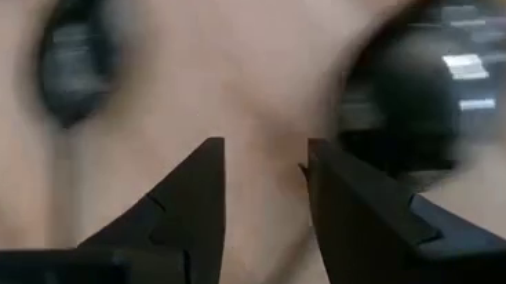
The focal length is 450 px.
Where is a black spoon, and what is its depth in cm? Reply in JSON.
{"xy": [421, 93], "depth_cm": 12.8}
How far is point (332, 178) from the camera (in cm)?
8.4
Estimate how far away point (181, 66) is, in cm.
16.7
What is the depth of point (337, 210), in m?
0.08
